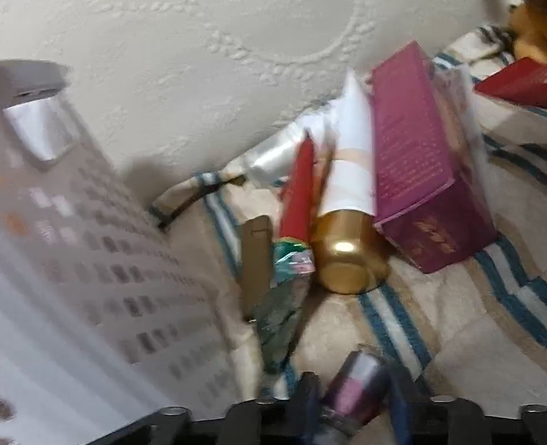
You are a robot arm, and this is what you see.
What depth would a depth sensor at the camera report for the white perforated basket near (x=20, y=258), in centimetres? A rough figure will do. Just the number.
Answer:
8
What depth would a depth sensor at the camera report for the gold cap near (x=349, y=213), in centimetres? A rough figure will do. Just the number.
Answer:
19
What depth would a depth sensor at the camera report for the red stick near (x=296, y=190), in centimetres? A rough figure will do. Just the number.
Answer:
21
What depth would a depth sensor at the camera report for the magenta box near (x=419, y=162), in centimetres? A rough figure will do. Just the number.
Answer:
18
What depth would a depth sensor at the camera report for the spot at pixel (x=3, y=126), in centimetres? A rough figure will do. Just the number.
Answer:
9
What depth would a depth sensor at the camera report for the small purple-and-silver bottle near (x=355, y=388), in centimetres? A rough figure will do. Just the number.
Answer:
13
